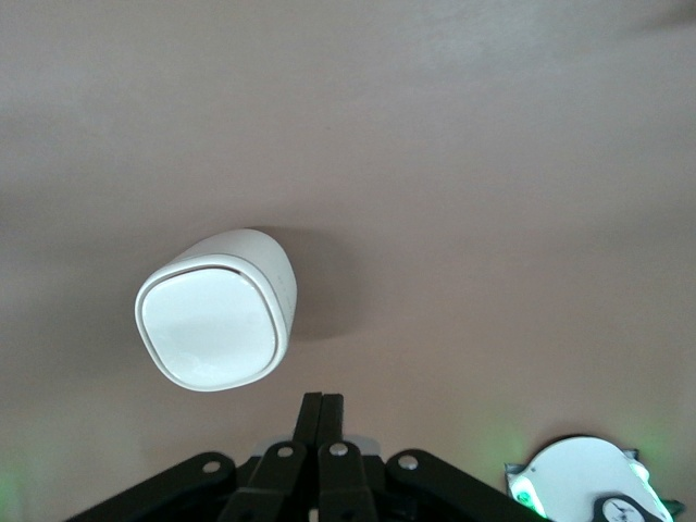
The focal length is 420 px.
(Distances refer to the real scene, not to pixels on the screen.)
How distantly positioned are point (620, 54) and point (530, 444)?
495 millimetres

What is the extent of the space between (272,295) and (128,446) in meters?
0.398

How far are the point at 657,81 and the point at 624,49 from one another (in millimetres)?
50

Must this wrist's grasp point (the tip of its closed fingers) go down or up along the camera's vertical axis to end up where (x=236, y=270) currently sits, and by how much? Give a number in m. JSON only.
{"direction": "up", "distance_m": 0.046}

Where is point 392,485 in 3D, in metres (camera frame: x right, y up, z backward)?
(0.010, -0.055, -0.102)

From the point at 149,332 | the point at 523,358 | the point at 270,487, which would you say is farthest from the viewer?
the point at 523,358

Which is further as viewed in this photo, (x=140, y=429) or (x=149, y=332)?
(x=140, y=429)

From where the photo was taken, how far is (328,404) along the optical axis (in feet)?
0.460

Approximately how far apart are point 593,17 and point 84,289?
0.638 meters

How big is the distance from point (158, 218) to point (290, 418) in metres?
0.311

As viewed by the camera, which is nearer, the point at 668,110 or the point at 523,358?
the point at 668,110

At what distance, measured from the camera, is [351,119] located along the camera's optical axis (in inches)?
17.48

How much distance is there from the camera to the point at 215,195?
1.542 ft

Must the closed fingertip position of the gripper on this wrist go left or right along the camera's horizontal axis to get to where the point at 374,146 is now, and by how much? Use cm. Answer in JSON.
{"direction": "right", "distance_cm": 3.3}

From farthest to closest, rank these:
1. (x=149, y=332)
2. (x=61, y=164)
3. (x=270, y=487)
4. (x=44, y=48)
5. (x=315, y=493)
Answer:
(x=61, y=164)
(x=44, y=48)
(x=149, y=332)
(x=315, y=493)
(x=270, y=487)

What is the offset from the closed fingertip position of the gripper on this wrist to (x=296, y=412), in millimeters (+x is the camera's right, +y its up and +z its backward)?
(-67, -151, -411)

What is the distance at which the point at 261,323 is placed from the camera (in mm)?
370

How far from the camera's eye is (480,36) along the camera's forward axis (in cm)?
41.8

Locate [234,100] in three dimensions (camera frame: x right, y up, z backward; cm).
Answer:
(-12.4, 17.0, -43.8)

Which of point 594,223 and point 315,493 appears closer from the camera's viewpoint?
point 315,493

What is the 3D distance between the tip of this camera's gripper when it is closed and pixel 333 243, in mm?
342

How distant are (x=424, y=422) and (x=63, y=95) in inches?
22.82

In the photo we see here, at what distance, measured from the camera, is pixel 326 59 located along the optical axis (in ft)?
1.395

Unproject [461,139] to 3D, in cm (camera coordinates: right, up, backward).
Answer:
(11.7, 13.2, -45.0)

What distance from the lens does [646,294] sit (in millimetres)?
508

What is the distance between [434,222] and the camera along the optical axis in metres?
0.479

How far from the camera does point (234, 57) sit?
1.393ft
